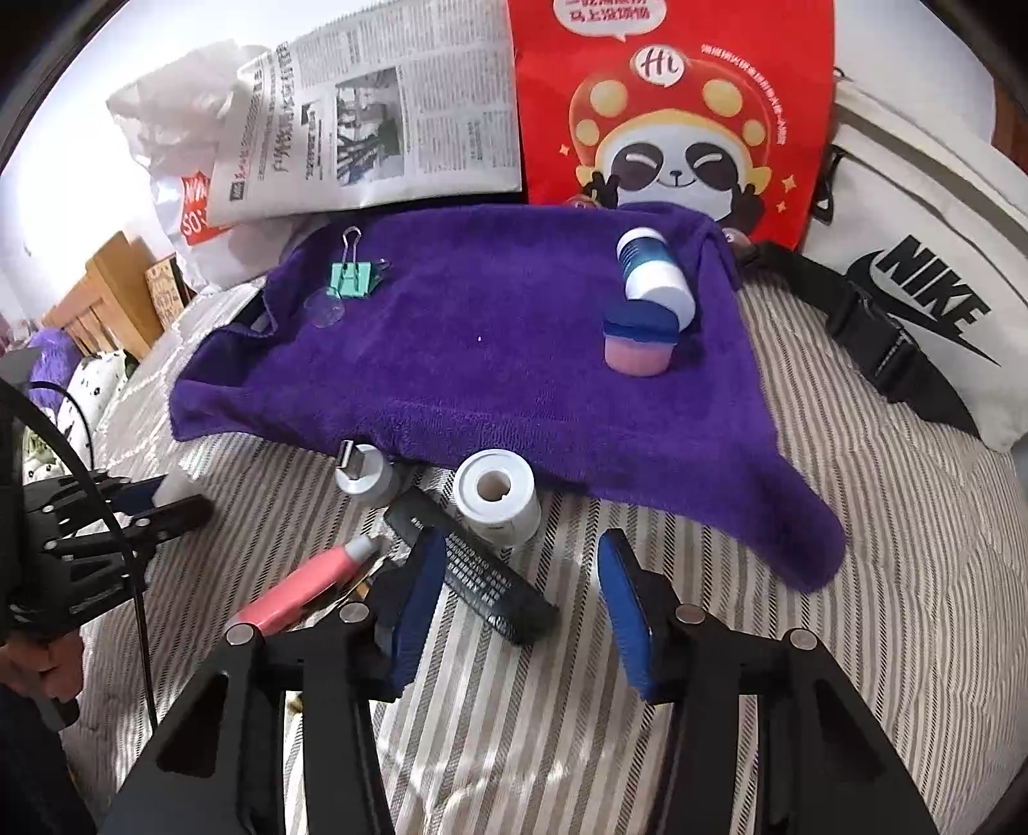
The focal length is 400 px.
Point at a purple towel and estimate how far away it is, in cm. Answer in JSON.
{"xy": [476, 349], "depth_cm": 21.7}
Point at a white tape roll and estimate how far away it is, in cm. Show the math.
Location: (494, 485)
Endpoints: (457, 507), (535, 490)
Apparent span = √((535 − 457)² + (507 − 490)²) = 80 px
Actual span ≈ 2.7 cm
Depth = focal length × actual span / apparent span = 400 × 2.7 / 80 = 13.5 cm
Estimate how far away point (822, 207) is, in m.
0.200
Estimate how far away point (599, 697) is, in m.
0.116
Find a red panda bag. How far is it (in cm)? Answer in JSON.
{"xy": [673, 134], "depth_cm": 20.0}
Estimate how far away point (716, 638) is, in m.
0.066
